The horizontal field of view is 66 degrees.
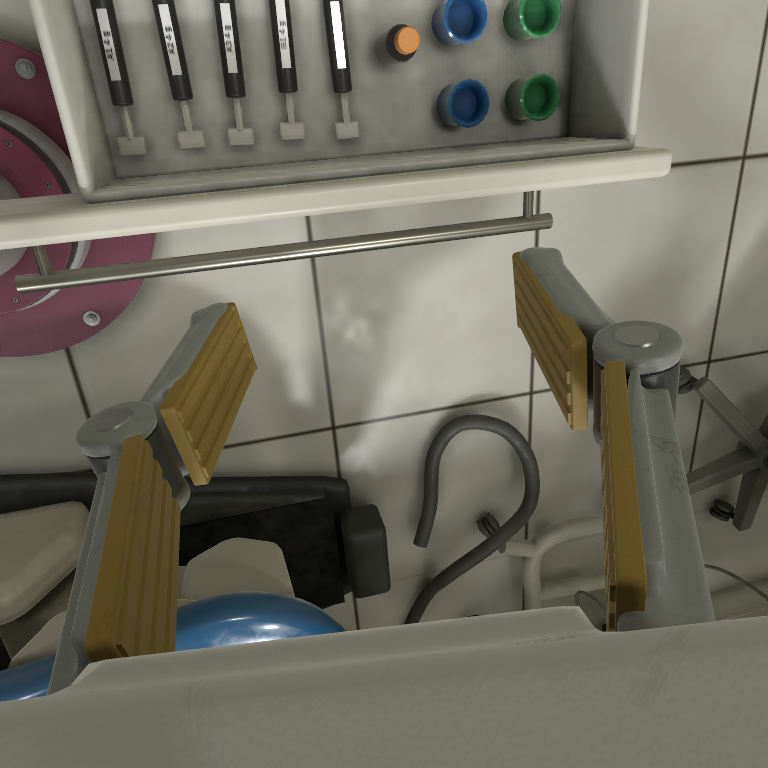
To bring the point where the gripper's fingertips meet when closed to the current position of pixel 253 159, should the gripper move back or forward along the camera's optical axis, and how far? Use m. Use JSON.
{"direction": "forward", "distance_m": 0.267}

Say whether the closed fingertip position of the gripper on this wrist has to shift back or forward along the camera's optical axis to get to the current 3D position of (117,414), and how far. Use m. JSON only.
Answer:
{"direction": "back", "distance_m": 0.039}

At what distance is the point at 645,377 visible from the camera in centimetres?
11.6

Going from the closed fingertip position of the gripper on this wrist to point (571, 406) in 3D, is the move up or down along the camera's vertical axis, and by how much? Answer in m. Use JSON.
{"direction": "down", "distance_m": 0.019}

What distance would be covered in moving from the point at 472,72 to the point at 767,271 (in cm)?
119.5

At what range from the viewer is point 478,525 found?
139.9 cm

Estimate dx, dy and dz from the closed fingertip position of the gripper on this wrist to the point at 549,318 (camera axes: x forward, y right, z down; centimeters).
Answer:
(-3.2, 4.1, -0.2)

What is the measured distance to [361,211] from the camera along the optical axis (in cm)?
108.0

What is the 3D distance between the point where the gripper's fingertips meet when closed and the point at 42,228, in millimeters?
266

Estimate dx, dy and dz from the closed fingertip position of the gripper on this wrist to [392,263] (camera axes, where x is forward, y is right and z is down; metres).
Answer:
(0.960, 0.018, -0.215)

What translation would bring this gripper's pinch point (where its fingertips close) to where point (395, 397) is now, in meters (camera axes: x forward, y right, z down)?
(1.076, 0.026, 0.042)

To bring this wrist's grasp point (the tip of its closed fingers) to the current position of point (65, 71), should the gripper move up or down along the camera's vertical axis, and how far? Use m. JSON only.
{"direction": "up", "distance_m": 0.161}

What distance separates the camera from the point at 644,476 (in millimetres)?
89

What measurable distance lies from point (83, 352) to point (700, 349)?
131.4cm

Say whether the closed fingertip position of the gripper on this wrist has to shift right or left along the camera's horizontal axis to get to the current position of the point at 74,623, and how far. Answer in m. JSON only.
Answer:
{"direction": "left", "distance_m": 0.043}

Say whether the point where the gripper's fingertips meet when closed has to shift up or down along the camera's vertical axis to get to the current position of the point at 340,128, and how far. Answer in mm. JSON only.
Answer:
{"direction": "up", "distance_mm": 173}

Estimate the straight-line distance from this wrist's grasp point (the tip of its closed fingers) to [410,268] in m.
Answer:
0.995

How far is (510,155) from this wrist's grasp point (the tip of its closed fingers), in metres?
0.279

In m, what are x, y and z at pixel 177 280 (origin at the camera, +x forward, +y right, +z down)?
(1.053, -0.366, -0.183)

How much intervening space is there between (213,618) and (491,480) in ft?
2.566
